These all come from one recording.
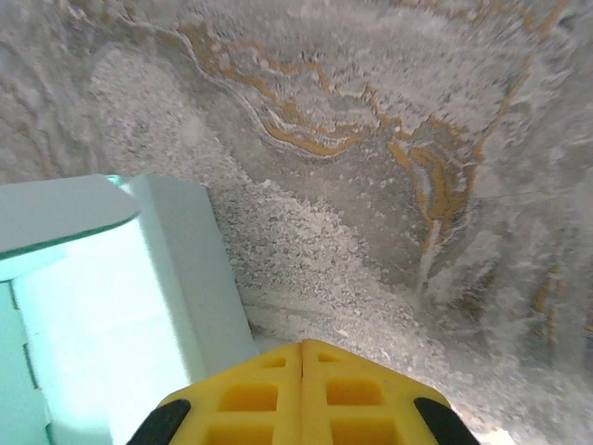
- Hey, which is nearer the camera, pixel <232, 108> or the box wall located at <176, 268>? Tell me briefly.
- Closer: the box wall located at <176, 268>
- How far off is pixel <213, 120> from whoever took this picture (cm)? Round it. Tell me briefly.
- The camera is 14 cm from pixel <213, 120>.
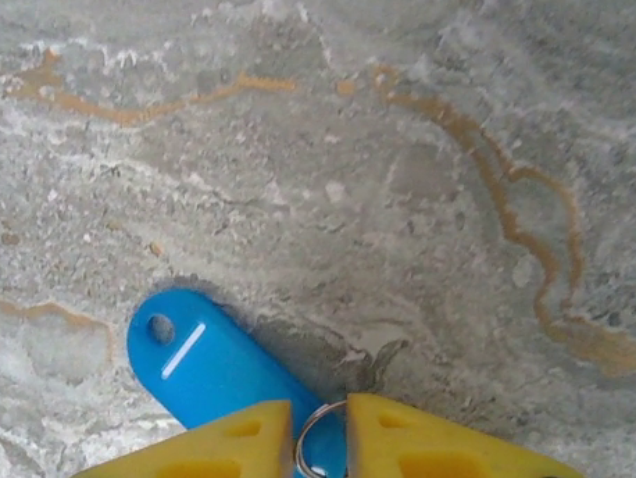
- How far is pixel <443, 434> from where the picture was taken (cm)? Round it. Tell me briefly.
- Roughly 8 cm from the viewpoint.
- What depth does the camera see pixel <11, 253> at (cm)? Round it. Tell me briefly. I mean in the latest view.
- Maybe 11 cm.
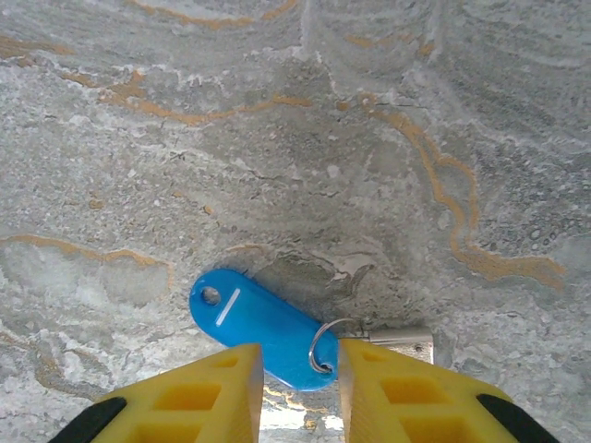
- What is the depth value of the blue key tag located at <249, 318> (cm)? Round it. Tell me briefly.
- The depth is 10 cm.
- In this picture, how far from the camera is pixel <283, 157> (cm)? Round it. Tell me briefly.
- Depth: 10 cm.
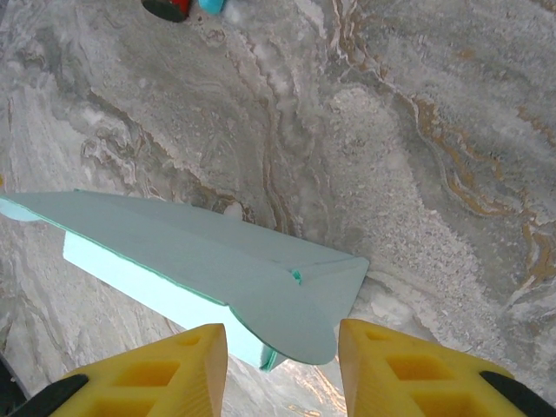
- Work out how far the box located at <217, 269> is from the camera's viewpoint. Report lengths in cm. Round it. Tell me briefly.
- Around 12 cm.
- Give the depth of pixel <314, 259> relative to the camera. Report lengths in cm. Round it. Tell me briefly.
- Depth: 17 cm.
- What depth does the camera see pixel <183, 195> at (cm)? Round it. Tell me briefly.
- Somewhere near 30 cm.
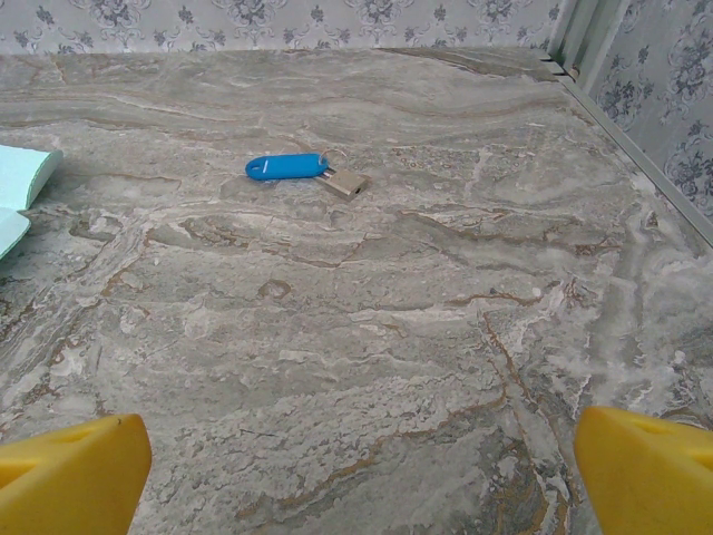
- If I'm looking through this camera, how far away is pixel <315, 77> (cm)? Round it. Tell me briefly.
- It's 34 cm away.
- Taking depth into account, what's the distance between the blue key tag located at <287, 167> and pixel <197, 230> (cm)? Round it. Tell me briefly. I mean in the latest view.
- Roughly 6 cm in a straight line.
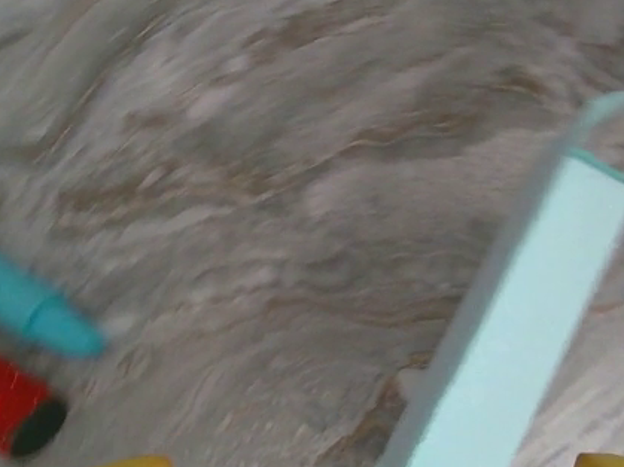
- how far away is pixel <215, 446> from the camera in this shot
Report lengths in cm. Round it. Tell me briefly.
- About 32 cm.
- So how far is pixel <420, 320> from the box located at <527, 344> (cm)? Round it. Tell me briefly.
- About 12 cm, straight-line.
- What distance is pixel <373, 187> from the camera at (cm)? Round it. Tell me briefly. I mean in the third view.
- 10 cm, roughly.
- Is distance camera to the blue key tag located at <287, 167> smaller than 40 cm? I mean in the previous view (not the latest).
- Yes
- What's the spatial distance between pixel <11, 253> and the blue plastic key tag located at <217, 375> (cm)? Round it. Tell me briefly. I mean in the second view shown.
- Approximately 5 cm.
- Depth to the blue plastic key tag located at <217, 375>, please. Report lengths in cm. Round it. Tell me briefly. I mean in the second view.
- It's about 10 cm away.
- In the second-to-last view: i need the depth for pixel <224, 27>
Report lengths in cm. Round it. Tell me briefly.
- Depth: 39 cm.
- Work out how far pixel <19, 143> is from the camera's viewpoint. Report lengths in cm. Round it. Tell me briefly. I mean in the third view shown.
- About 10 cm.
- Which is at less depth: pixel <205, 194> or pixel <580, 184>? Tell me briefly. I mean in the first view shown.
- Pixel <580, 184>, it seems.
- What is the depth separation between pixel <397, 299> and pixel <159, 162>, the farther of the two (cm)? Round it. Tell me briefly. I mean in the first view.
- About 4 cm.
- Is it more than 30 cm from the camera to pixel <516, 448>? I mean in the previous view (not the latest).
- No
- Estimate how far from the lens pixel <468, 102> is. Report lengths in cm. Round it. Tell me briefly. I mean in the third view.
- Its depth is about 9 cm.
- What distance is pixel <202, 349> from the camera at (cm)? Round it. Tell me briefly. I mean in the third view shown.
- 11 cm or so.
